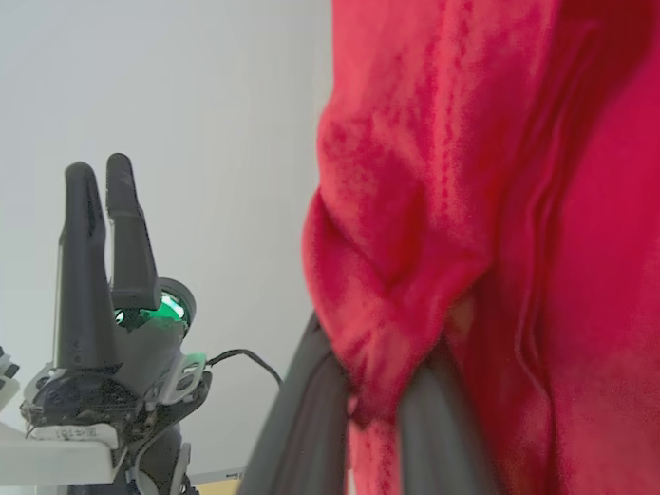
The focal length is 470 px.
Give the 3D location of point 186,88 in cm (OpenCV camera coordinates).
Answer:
(-18.3, -20.4, 59.8)

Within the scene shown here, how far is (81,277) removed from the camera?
190 mm

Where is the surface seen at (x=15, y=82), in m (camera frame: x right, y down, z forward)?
(-0.386, -0.204, 0.581)

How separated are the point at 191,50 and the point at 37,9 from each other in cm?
18.1

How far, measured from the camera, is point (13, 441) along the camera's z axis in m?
0.194

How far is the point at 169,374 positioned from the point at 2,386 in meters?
0.076

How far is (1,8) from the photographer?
0.551 metres

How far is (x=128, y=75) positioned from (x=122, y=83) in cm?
1.2

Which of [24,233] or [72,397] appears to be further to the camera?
[24,233]

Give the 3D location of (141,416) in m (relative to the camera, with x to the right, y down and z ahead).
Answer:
(-0.081, 0.073, 0.208)

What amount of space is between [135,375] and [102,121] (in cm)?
49.4

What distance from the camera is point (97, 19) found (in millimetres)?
566

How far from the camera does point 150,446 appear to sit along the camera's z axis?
0.223 meters

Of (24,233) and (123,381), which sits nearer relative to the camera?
(123,381)

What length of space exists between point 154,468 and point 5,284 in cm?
56.9

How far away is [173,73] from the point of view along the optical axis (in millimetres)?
591

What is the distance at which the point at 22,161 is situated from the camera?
2.016ft

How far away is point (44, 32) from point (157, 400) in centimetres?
54.9

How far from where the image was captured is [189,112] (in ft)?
1.998

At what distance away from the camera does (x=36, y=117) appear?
0.598m
